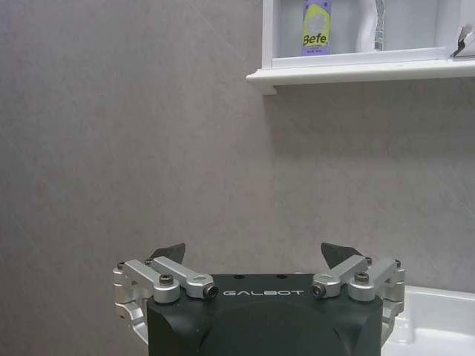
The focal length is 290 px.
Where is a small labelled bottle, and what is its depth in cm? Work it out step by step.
Pixel: (317, 21)
Opposite edges: (303, 27), (329, 27)
Span in the image = 329 - 303 = 26 px
Physical span: about 4.3 cm
Distance = focal length * physical span / span in the image = 290 * 4.3 / 26 = 48.0 cm
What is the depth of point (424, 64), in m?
0.41
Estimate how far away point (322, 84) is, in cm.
55.8
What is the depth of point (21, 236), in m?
0.81
